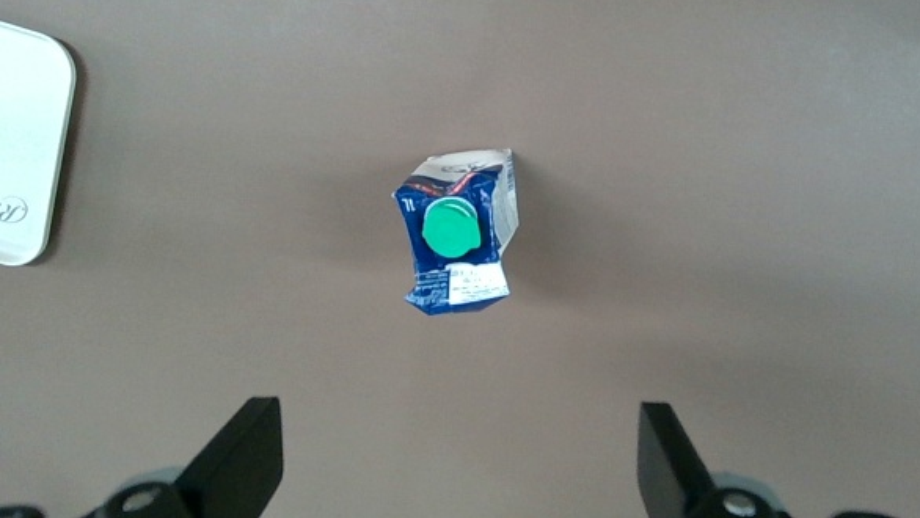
Question: Is the arm lined up on the green cap, give or take 40 millimetres?
A: Yes
B: No
Answer: A

Question: From the fingertips, how far forward (along the gripper axis) is the green cap?
A: 129 millimetres
B: 91 millimetres
C: 183 millimetres
Answer: C

